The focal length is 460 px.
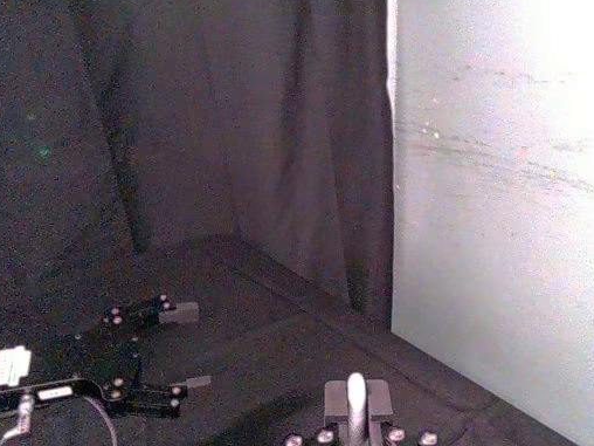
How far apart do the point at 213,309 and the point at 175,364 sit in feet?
0.38

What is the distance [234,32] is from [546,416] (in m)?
0.83

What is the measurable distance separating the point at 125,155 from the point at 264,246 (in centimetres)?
31.0

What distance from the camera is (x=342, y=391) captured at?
14.5cm

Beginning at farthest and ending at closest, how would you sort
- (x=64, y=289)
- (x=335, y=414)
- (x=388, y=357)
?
(x=64, y=289) → (x=388, y=357) → (x=335, y=414)

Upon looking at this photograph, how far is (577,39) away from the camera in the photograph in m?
0.57

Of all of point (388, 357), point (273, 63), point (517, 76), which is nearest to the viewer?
point (388, 357)

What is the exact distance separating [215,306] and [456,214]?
0.44m

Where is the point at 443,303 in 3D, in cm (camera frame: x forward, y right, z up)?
(87.8, 28.5, -15.7)

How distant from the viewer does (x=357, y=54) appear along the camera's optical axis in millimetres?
801

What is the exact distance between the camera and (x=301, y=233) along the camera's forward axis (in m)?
0.93

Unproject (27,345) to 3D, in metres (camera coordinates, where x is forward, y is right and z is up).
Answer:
(0.367, -0.208, -0.095)

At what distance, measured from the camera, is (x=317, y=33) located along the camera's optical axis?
2.586ft

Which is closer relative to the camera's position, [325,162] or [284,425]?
[284,425]

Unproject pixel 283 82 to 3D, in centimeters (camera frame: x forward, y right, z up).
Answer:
(80.9, -2.3, 24.6)

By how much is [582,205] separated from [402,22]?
1.392 ft

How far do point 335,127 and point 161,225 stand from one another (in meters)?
0.36

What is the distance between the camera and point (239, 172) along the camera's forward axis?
86.0 centimetres

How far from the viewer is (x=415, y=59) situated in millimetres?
787

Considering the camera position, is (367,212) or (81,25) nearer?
(81,25)

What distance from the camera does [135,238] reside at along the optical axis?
826mm

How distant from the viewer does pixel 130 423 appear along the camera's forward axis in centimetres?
46.0

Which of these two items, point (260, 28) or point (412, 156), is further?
point (412, 156)
